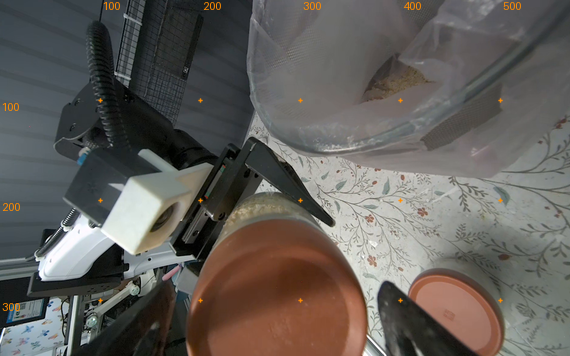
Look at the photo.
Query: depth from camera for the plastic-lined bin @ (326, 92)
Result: 31.8 cm
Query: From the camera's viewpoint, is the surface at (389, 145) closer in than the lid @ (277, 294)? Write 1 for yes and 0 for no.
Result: 0
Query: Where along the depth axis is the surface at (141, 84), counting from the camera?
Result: 52.7 cm
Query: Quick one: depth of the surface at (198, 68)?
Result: 61.0 cm
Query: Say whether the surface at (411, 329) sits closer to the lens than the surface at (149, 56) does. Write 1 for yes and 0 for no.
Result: 1
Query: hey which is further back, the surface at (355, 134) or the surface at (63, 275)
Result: the surface at (63, 275)
